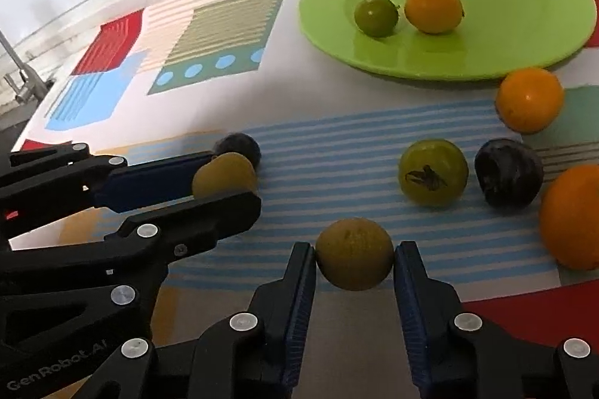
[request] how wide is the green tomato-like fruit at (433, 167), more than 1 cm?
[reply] yes
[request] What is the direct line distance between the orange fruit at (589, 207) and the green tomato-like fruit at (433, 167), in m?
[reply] 0.063 m
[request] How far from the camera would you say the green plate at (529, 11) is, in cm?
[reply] 22.5 cm
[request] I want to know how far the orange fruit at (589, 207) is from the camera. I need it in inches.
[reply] 4.3 in
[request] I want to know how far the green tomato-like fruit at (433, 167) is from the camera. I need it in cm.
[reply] 14.2 cm
